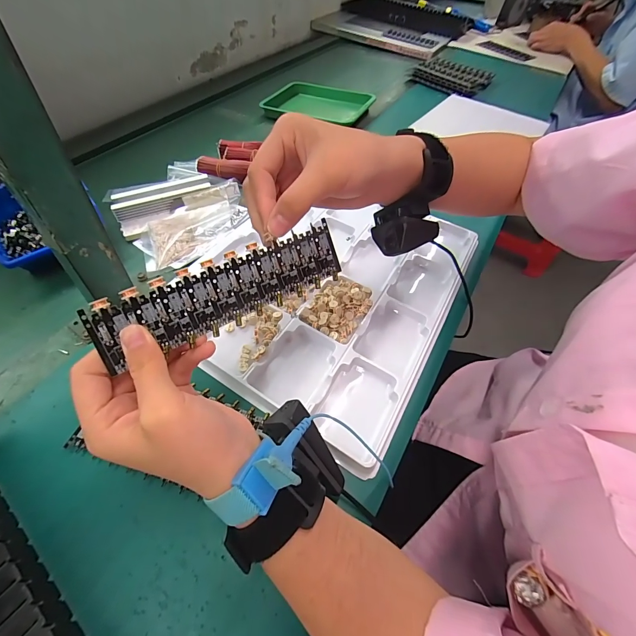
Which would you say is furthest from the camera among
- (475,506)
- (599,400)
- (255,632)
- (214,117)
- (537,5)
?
(537,5)

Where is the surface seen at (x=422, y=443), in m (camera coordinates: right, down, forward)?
(0.136, 0.163, 0.461)

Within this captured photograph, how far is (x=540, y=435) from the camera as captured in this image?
219 mm

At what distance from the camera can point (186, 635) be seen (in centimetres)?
22.1

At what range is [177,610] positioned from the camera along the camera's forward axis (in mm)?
226

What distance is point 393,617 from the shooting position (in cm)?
20.2

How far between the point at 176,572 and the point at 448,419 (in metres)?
0.353

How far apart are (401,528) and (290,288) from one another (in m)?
0.348

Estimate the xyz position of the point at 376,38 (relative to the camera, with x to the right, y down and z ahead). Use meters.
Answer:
(0.182, -0.896, 0.990)

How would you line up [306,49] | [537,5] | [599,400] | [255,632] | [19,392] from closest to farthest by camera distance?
[599,400] < [255,632] < [19,392] < [306,49] < [537,5]

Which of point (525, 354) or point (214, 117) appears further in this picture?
point (214, 117)

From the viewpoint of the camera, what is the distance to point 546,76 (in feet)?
2.906

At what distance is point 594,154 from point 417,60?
0.979m

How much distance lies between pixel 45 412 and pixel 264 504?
244mm

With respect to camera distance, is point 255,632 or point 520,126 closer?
point 255,632

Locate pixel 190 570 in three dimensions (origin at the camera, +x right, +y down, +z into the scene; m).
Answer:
(-0.091, 0.175, 0.238)

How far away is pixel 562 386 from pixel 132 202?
1.681 ft

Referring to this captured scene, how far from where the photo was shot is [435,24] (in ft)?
3.301

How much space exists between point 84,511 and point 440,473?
0.386 m

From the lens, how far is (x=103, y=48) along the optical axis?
1.904ft

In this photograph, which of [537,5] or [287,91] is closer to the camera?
[287,91]

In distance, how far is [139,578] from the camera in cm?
23.2

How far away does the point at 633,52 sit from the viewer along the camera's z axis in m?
0.838
